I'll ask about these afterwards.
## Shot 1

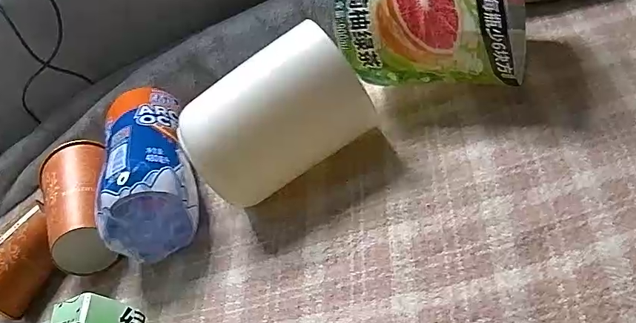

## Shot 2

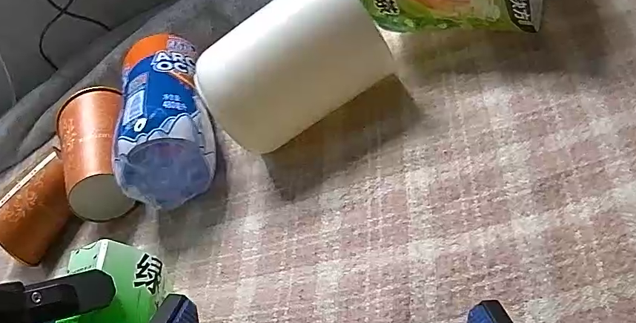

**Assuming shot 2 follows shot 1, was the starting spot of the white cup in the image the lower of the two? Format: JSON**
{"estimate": "yes"}

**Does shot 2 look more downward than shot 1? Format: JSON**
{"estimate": "yes"}

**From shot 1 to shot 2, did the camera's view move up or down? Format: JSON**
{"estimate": "down"}

